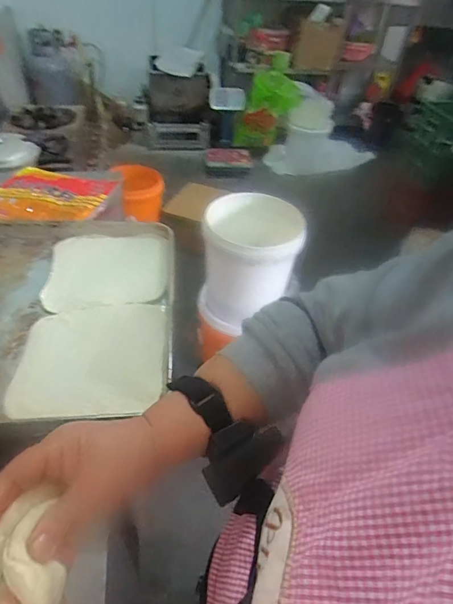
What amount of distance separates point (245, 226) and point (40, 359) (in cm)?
102.0

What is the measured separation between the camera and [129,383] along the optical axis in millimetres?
510

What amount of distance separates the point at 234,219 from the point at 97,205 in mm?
557

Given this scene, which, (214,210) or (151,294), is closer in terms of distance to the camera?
(151,294)

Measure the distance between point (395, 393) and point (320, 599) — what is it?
0.108 meters

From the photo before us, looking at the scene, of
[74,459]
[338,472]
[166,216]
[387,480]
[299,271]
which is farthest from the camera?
[166,216]

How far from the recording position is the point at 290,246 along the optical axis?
1211 mm

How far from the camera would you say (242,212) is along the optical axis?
1354mm

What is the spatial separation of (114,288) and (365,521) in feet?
1.740

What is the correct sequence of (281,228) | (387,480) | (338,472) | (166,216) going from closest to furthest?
(387,480)
(338,472)
(281,228)
(166,216)

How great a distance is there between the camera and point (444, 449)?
182 millimetres

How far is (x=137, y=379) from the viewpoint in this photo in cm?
51.7

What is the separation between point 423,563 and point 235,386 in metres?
0.190

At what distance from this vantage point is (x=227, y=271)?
1.242m

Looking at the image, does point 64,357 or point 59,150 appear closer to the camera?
point 64,357

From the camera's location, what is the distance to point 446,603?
145mm

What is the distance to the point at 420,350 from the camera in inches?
8.67

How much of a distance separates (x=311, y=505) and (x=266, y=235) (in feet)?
4.253

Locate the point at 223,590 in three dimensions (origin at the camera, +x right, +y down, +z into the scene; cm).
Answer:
(-0.2, 23.1, 31.3)

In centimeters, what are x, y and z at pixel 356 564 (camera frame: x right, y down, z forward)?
(6.1, 12.3, 18.3)

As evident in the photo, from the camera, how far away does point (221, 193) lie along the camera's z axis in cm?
234.2

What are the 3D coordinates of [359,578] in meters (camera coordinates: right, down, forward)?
(0.061, 0.127, 0.179)

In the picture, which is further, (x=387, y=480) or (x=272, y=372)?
(x=272, y=372)
